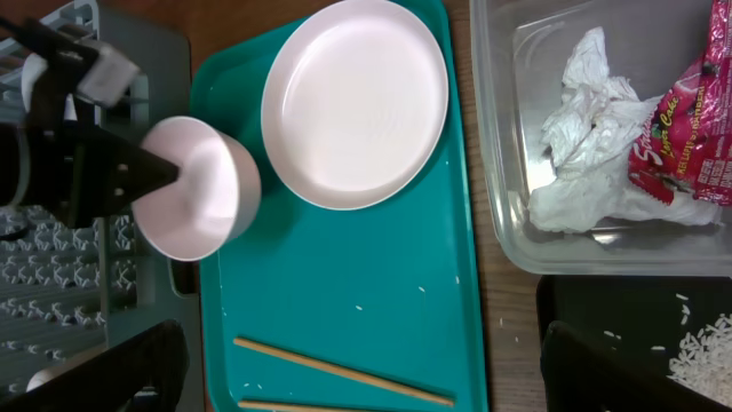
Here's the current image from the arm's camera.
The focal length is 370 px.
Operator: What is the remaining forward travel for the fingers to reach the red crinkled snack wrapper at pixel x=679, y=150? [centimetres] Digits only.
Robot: 12.4
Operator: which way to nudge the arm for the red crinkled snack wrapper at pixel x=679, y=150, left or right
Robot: right
